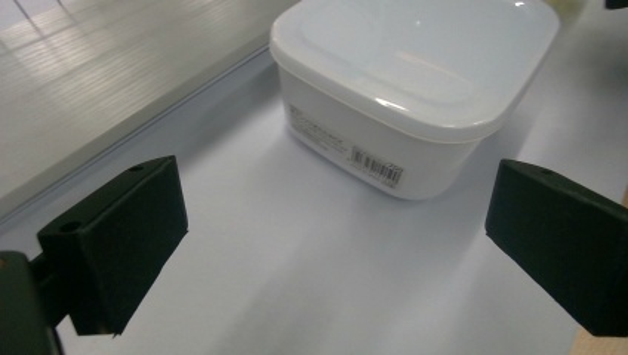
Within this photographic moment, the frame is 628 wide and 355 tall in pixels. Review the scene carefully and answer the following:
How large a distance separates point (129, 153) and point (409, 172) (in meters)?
0.16

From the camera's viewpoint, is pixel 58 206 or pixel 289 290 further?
pixel 58 206

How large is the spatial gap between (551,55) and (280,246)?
250 mm

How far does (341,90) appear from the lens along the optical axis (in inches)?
5.07

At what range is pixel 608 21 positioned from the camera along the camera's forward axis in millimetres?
266

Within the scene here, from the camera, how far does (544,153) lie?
19.0 centimetres

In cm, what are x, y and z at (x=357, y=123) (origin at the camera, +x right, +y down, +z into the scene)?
(2.0, -2.3, 14.0)

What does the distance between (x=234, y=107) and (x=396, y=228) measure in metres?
0.13

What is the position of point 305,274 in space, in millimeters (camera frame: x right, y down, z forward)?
(-3, 45, 148)

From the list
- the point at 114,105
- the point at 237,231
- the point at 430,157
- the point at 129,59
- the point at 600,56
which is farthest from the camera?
the point at 600,56

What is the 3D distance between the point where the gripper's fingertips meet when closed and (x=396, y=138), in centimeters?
3.8

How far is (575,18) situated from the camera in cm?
27.0

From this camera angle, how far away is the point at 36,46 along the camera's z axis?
22.2cm

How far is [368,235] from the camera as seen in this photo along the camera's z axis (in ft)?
0.52

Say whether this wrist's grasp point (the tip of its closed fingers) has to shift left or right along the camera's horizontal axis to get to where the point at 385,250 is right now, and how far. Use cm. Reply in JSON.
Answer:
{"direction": "right", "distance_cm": 2.5}

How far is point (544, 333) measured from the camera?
0.13 meters

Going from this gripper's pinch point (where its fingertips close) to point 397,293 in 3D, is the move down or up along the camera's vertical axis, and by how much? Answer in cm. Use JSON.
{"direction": "down", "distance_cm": 4.6}

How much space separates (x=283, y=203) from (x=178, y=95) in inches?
3.94

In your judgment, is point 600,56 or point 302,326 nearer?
point 302,326

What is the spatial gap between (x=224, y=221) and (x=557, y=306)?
0.519ft

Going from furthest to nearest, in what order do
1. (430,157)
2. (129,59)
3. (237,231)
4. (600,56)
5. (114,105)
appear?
(600,56)
(129,59)
(114,105)
(237,231)
(430,157)

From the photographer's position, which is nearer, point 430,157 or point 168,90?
point 430,157

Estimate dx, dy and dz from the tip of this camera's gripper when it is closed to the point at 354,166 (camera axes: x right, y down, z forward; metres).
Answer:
(0.011, -0.012, 0.053)

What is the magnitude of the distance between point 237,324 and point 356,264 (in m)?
0.06

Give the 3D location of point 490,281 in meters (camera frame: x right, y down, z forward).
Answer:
(0.082, 0.048, 0.146)

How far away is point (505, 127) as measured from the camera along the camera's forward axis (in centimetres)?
20.1

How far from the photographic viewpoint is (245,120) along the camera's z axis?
20.3 cm
